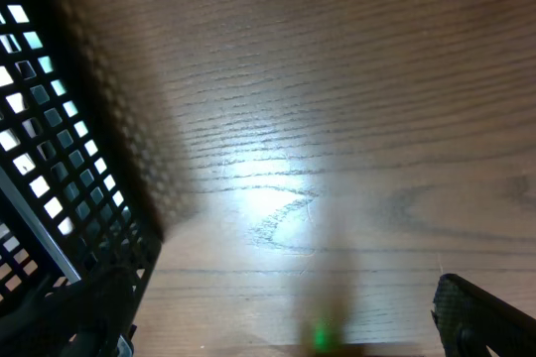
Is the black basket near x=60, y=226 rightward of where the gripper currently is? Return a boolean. False
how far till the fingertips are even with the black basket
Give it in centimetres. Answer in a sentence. The forward offset of the black basket from the gripper's fingertips along the approach axis is 6.1 centimeters.
